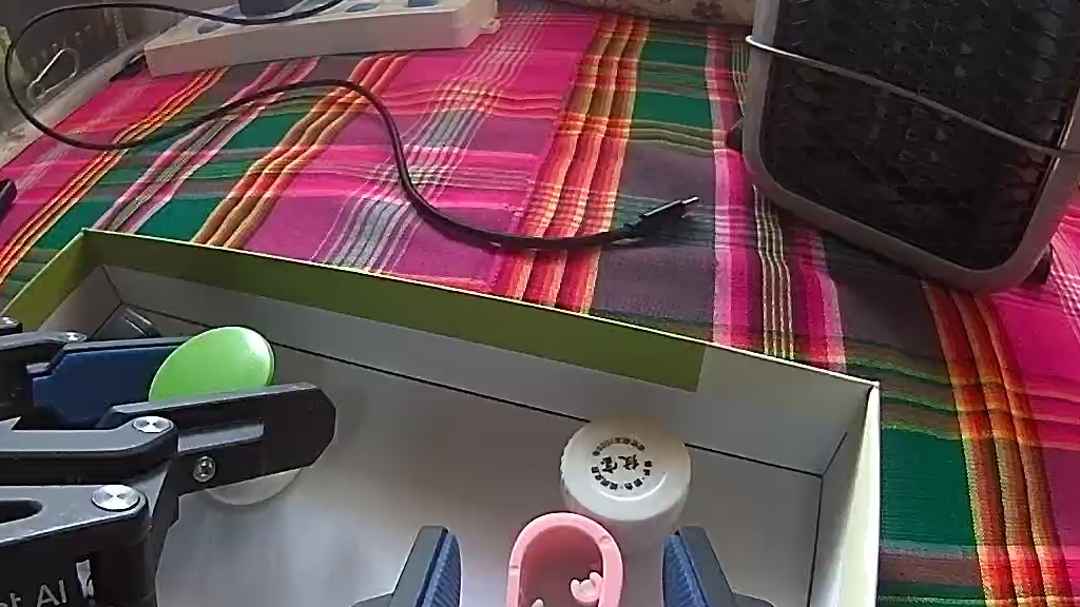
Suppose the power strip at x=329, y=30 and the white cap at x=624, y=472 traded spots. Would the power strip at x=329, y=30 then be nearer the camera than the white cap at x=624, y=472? Yes.
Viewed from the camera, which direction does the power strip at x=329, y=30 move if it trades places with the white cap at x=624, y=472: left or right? Right.
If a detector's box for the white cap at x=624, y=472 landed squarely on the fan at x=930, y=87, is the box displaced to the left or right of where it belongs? Right.
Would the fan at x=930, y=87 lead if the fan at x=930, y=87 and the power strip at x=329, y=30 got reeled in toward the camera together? Yes.
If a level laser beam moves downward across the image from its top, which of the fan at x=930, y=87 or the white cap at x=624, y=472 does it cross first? The fan.
